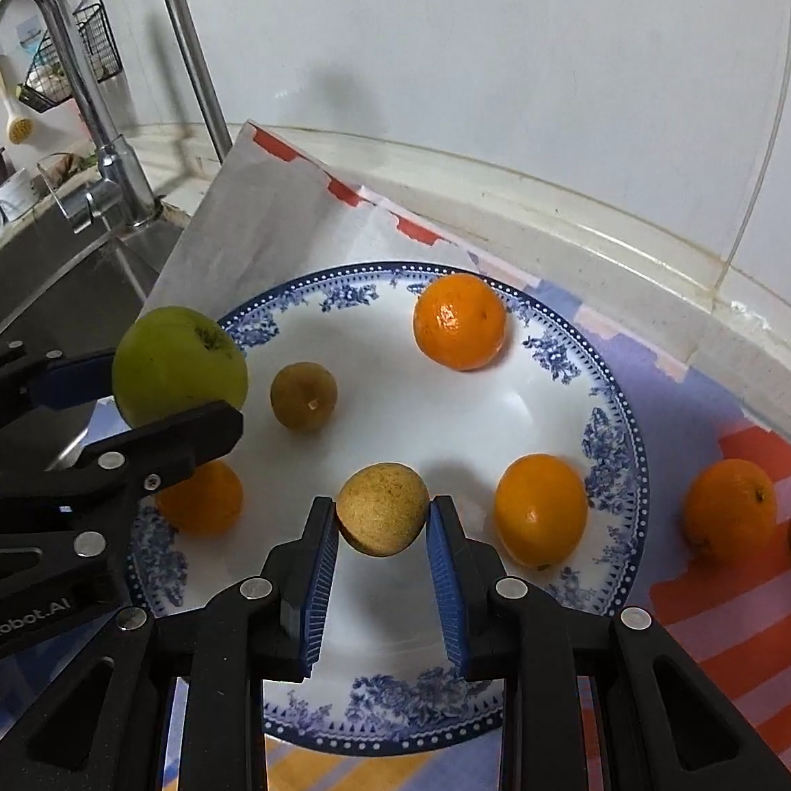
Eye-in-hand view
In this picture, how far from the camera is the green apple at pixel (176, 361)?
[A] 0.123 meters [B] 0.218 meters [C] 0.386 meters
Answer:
[A] 0.123 meters
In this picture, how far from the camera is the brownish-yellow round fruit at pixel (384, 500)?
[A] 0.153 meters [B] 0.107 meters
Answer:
[B] 0.107 meters
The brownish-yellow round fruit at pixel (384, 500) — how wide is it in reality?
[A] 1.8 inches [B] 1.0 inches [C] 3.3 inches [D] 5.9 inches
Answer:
[B] 1.0 inches
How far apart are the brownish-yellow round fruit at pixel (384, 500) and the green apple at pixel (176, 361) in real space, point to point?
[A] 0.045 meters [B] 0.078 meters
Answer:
[B] 0.078 meters
